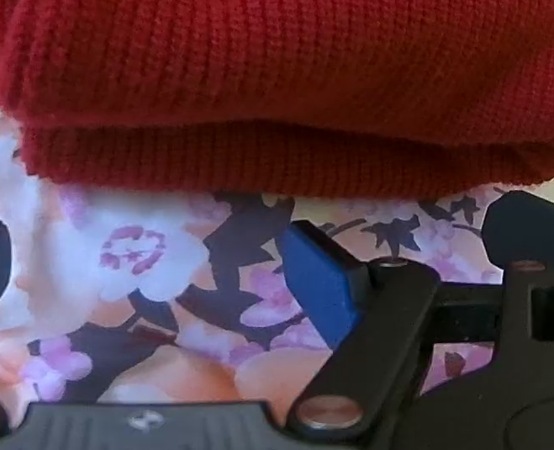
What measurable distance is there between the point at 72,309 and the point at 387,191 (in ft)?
0.394

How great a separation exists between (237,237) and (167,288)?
0.032 meters

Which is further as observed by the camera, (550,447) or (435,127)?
(435,127)

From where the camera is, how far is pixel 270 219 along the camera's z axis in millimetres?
232

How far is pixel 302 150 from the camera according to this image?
0.207m

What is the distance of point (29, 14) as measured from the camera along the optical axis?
12.4 cm

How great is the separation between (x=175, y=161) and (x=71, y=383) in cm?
7.9

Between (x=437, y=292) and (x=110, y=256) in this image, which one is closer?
(x=437, y=292)

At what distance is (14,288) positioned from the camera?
0.194 meters

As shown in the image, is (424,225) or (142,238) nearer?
(142,238)

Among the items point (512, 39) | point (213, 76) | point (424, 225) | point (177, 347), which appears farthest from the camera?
point (424, 225)

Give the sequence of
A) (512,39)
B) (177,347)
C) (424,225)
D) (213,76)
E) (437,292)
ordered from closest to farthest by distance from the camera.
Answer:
(437,292)
(213,76)
(512,39)
(177,347)
(424,225)

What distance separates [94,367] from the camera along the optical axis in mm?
193

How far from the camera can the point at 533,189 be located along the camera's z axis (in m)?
0.271

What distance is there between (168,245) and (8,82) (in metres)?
0.099

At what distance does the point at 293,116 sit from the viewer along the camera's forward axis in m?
0.169

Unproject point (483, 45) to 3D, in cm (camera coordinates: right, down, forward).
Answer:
(6.3, -4.9, 17.3)

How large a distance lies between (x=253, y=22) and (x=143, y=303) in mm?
105

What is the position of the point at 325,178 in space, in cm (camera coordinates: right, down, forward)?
(1.7, -1.6, 22.0)

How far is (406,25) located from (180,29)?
61 mm

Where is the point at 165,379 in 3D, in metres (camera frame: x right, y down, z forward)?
(-0.034, 0.051, 0.199)

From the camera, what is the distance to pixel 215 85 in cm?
14.4

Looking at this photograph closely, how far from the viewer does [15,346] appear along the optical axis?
0.613 feet
